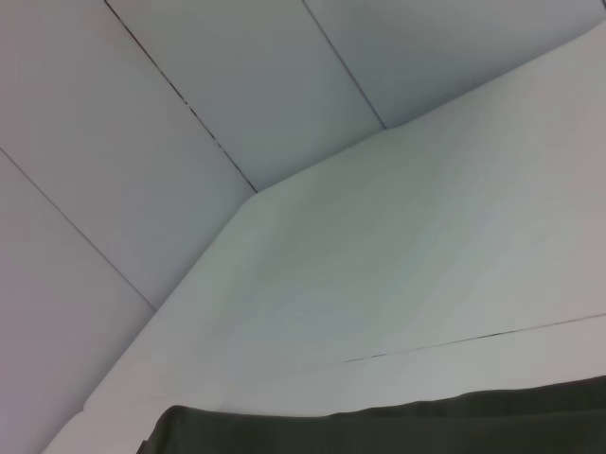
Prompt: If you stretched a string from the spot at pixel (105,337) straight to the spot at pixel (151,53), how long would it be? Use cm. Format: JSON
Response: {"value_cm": 57.0}

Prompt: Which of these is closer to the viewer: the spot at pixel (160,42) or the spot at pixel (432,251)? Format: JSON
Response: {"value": "spot at pixel (432,251)"}

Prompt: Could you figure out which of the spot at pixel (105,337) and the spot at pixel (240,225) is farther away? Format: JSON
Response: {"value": "spot at pixel (240,225)"}

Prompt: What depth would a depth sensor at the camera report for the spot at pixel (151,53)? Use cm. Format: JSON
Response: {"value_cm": 116.9}

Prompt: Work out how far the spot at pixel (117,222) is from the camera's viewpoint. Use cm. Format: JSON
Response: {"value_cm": 106.5}

